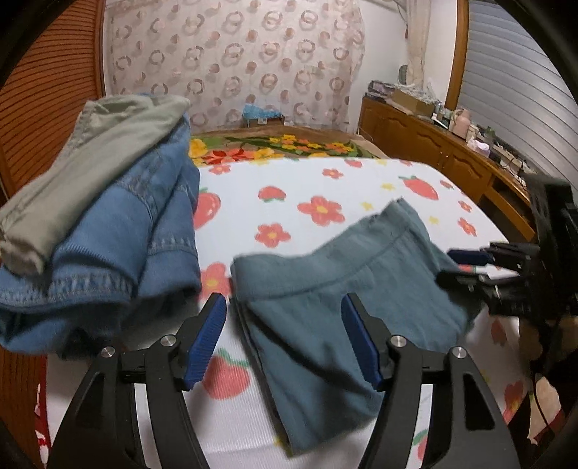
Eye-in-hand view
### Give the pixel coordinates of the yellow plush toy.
yellow plush toy not visible

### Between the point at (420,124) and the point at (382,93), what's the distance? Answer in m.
approximately 0.610 m

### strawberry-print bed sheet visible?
yes

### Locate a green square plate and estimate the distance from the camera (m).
green square plate not visible

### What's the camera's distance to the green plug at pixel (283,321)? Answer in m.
no green plug visible

